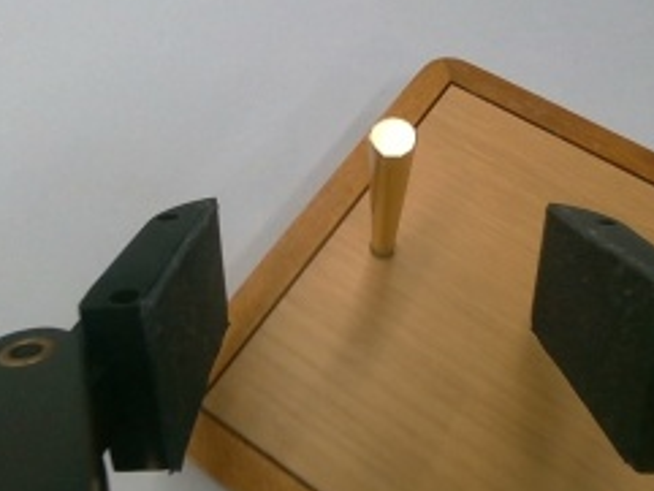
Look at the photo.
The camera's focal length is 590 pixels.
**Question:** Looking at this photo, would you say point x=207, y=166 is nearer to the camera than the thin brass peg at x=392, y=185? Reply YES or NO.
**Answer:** NO.

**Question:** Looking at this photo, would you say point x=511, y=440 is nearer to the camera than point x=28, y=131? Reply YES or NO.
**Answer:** YES.

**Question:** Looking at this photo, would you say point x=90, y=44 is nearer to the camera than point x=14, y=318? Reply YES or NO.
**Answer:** NO.

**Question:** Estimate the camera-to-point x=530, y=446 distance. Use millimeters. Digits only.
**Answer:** 116

